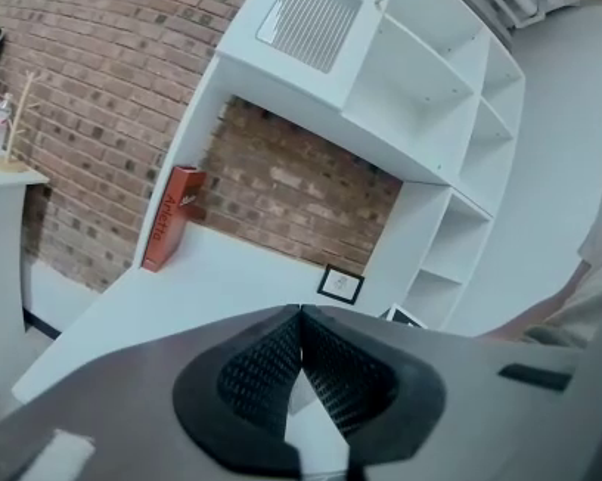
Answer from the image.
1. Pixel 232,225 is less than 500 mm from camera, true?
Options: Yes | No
No
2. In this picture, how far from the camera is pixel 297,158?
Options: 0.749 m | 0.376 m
0.749 m
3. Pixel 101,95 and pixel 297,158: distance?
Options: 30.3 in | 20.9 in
30.3 in
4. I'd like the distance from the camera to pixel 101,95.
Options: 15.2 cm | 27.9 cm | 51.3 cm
51.3 cm
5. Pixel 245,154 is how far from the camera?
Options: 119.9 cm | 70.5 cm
70.5 cm
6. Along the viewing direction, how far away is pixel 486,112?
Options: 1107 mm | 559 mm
559 mm
